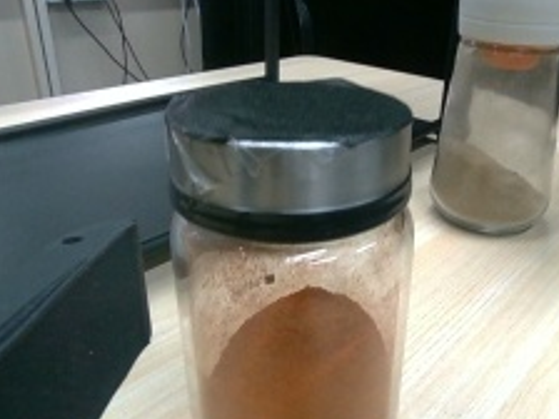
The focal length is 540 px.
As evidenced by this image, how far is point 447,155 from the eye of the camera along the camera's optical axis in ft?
0.818

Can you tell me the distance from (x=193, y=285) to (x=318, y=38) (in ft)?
4.696

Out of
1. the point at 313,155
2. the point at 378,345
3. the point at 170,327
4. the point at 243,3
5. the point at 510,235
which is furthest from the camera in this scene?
the point at 243,3

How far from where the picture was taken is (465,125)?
0.237m

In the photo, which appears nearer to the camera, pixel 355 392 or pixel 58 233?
pixel 355 392

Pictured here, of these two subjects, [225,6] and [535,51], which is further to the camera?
[225,6]

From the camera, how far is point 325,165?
0.289ft

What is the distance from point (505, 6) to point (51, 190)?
24.4 cm

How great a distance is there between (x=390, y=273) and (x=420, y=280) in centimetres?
12.3

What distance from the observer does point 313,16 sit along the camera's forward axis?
144.4cm

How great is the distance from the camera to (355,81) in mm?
567

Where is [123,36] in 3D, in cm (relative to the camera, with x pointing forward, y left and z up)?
(172.4, 46.8, 53.1)

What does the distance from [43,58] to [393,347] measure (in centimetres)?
167.7

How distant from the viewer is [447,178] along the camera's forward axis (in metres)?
0.251

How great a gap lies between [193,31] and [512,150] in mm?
1782

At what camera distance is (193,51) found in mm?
1895

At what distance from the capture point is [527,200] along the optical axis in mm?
241

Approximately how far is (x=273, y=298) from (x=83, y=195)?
0.739 ft

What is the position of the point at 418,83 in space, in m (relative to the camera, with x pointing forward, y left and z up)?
(0.552, -0.146, 0.132)

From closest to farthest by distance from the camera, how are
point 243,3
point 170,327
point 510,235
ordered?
point 170,327 < point 510,235 < point 243,3

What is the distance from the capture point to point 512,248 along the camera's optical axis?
0.242 m

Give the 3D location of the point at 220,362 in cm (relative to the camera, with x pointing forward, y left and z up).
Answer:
(10.9, 1.1, -3.0)

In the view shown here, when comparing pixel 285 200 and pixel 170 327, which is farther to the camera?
pixel 170 327
